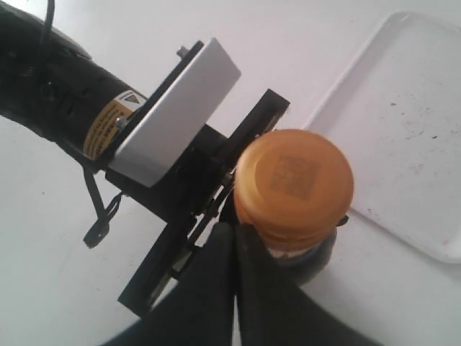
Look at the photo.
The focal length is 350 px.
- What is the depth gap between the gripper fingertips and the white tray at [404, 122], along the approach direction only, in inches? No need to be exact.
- About 11 in.
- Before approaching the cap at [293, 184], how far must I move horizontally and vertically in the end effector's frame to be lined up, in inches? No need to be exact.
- Shift 1 in right and 1 in up.
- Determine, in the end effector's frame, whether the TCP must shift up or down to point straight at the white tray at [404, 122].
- It's down in the gripper's frame.
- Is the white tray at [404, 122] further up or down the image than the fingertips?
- The white tray at [404, 122] is further up in the image.
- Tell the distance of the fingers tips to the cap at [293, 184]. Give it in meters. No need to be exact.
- It measures 0.03 m.
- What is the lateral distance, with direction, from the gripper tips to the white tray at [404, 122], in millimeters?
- 197 mm right, more or less.
